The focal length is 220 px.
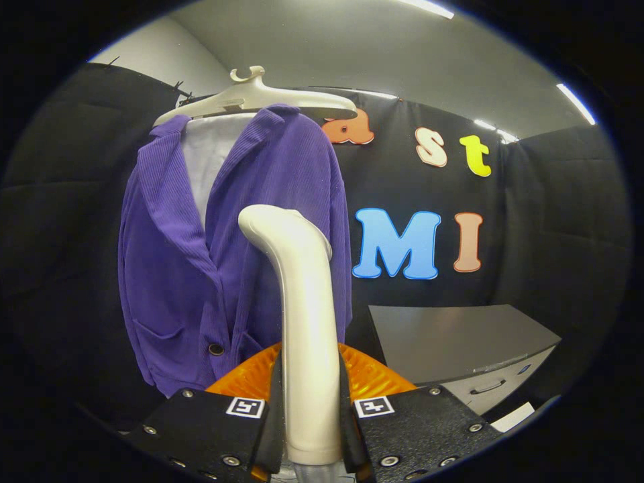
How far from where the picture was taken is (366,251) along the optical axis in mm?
821

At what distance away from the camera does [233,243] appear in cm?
24.0

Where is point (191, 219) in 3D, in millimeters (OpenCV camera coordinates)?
(-162, -34, 239)

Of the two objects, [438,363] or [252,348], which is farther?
[438,363]

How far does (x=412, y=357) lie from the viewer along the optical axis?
30.4cm

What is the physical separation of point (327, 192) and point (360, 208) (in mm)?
578

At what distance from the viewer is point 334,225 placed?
282mm

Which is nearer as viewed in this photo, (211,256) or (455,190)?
(211,256)

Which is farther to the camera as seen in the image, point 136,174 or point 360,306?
point 360,306

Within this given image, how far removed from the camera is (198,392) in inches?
2.26

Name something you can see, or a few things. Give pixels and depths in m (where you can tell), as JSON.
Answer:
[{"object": "garment steamer", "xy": [303, 309], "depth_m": 0.113}, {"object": "purple corduroy jacket", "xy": [249, 255], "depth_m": 0.235}, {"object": "pale plastic hanger", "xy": [256, 101]}, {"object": "dark grey cabinet", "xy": [458, 339], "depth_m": 0.351}]

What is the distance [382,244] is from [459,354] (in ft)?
1.874

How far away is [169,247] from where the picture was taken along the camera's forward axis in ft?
0.742

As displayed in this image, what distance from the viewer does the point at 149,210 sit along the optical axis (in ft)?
0.676

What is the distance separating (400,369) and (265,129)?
441mm

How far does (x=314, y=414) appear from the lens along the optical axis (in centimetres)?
7.5

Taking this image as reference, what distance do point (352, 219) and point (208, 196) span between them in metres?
0.637

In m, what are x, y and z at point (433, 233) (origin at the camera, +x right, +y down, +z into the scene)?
(0.456, -0.040, 0.823)
